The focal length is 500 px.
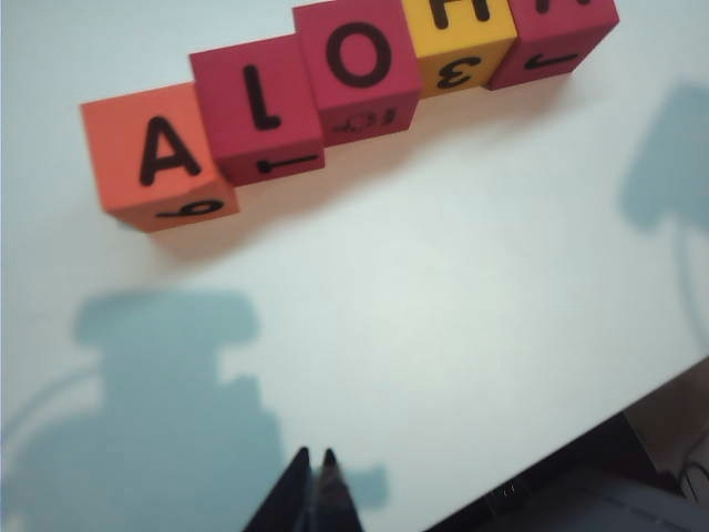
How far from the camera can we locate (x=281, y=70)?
0.23 meters

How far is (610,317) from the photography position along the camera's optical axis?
27.7 centimetres

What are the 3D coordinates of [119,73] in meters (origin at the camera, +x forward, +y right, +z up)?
(0.275, -0.133, 0.105)

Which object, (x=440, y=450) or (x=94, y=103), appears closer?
(x=94, y=103)

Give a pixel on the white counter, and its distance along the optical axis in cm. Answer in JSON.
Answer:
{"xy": [443, 309], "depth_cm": 27.2}

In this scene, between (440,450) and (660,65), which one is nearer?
(440,450)

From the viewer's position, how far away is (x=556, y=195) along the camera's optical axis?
28.2 centimetres

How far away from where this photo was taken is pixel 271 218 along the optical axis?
0.27 metres

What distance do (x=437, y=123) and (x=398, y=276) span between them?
3.50 inches

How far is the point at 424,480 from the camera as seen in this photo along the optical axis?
26.2 centimetres

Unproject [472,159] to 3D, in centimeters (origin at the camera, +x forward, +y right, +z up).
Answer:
(28.2, 6.1, 6.1)

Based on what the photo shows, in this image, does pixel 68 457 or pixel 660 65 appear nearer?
pixel 68 457

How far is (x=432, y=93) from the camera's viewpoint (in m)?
0.28

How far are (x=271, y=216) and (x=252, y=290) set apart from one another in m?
0.04

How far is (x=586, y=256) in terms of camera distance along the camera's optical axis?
0.28 m

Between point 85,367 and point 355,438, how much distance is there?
143 millimetres

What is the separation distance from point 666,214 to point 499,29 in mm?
143

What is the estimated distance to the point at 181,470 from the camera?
0.26 meters
